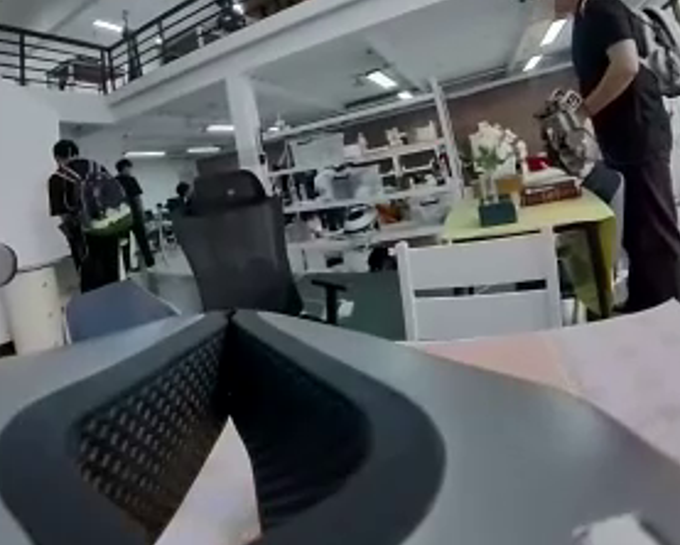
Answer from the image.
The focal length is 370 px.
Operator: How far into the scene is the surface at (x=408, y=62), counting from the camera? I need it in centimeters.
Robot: Depth: 496.1 centimeters.
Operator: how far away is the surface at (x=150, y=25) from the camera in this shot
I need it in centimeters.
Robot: Roughly 376.5 centimeters from the viewpoint.
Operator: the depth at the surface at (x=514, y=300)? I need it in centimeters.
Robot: Close to 88.9 centimeters.
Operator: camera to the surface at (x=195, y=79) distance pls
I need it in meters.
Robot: I'd estimate 3.740 meters.
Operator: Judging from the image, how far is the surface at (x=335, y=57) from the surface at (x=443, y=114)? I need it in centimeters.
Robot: I'd say 183.6 centimeters.
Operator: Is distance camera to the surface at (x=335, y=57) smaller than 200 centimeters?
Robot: no
